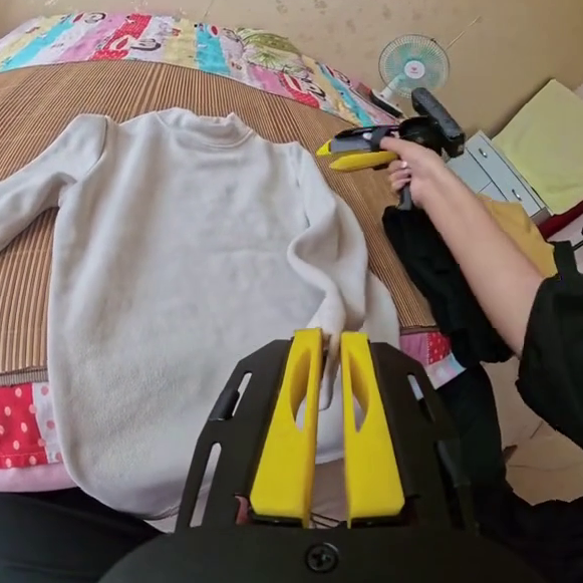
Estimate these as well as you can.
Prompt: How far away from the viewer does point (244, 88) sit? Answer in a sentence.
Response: From the lens, point (244, 88) is about 96.0 centimetres away.

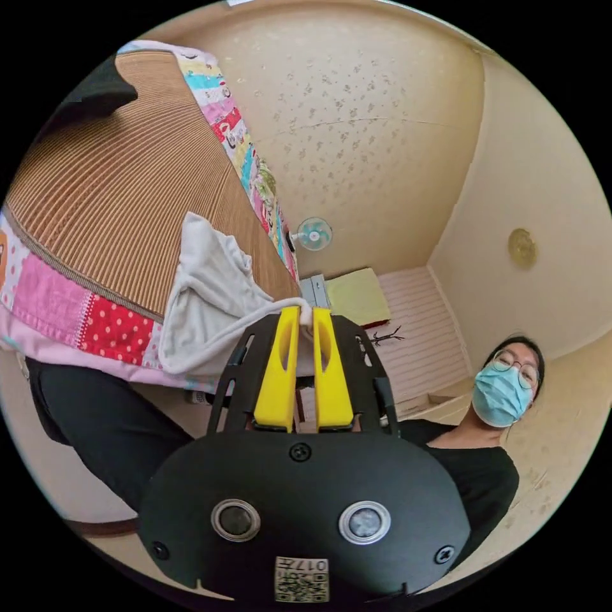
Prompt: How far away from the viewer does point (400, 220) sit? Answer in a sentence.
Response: From the lens, point (400, 220) is about 267.5 centimetres away.

